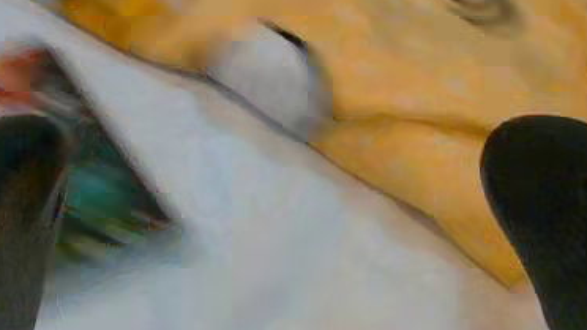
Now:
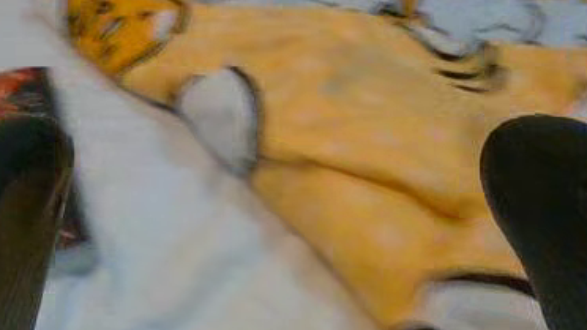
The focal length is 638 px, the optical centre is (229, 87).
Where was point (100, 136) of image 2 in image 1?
[134, 111]
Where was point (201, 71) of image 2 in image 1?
[228, 34]
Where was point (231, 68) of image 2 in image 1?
[268, 28]
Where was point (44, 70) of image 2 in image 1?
[46, 46]
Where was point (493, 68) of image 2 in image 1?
[507, 8]
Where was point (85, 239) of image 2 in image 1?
[168, 221]
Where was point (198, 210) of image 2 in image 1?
[268, 178]
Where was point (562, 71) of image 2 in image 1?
[573, 5]
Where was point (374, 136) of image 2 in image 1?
[444, 86]
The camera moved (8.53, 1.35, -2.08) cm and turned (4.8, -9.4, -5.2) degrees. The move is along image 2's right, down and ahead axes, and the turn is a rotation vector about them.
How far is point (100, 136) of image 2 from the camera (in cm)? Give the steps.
Match in image 1: (134, 111)
Lens distortion: small
With the camera's turn undone = (134, 111) rotated by (-4.8, 9.4, 5.2) degrees = (235, 160)
Shift in x = 235 - 100 = 135 px
Pixels from centre = 235 - 229 = 6 px
Depth = (focal length * move right - pixels from centre * move ahead) / shift = (638 * 8.53 - 6 * (-2.08)) / 135 = (5442.14 - (-12.48)) / 135 = 5454.62 / 135 = 40.4 cm
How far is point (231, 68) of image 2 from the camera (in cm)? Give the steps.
Match in image 1: (268, 28)
Lens distortion: small
With the camera's turn undone = (268, 28) rotated by (-4.8, 9.4, 5.2) degrees = (378, 90)
Shift in x = 378 - 231 = 147 px
Pixels from centre = 378 - 229 = 149 px
Depth = (focal length * move right - pixels from centre * move ahead) / shift = (638 * 8.53 - 149 * (-2.08)) / 147 = (5442.14 - (-309.92)) / 147 = 5752.06 / 147 = 39.1 cm
